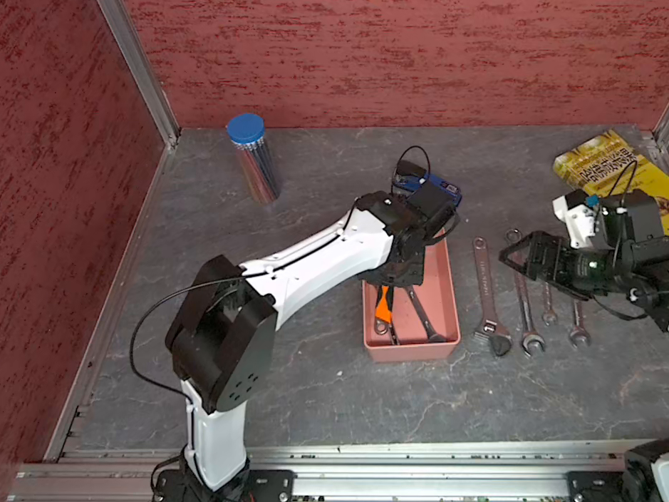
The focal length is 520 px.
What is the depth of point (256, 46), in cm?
108.2
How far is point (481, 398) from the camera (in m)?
0.85
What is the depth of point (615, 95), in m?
1.19
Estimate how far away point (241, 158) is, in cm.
98.9
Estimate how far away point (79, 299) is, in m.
0.93
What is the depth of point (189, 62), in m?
1.12
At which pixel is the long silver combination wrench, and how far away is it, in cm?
(491, 323), 92.7 cm
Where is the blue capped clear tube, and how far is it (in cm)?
(246, 131), 95.4 cm
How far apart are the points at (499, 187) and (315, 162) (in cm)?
41.9
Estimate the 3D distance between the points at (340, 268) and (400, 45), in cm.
64.2
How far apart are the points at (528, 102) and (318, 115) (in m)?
0.50
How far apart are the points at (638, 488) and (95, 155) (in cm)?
102.5
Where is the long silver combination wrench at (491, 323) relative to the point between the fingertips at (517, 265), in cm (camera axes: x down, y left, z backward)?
12.5, 1.7, -12.9
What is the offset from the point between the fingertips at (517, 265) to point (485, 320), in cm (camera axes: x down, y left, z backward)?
12.1, 2.6, -13.2
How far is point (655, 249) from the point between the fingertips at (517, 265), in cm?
22.4
